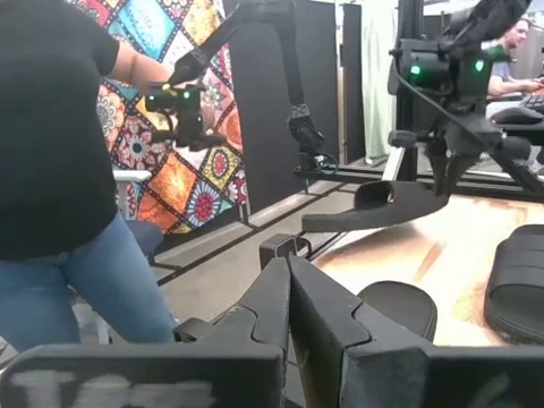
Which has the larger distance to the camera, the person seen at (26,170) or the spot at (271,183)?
spot at (271,183)

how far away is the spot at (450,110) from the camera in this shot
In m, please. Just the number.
0.509

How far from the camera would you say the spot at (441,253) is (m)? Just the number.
0.522

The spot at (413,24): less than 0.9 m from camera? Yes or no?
yes

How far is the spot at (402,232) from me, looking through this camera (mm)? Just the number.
595

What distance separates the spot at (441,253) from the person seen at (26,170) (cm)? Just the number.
66.9

